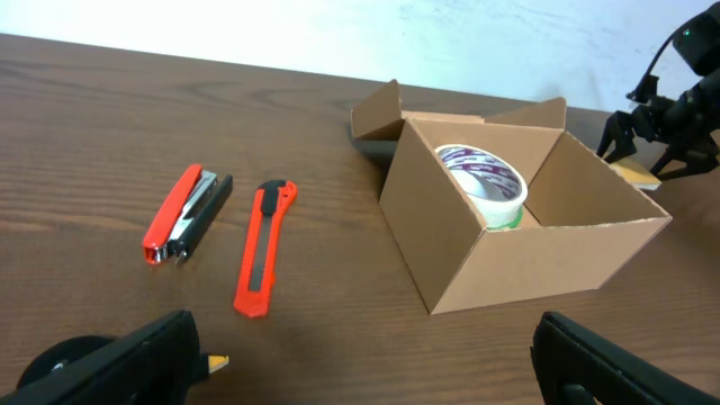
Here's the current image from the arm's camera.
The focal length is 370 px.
(1) If someone said the orange-red box cutter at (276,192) is to the right of the roll in this photo, would they be wrong?
Solution: Yes
(2) From the camera's view, can you rule out the roll being to the right of the orange-red box cutter?
Solution: No
